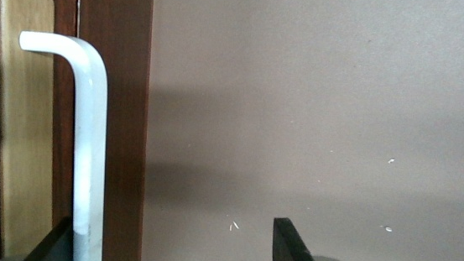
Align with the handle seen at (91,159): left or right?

left

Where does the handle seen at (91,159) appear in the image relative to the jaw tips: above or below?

above

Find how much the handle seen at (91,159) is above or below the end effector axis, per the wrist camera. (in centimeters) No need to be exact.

up 5 cm

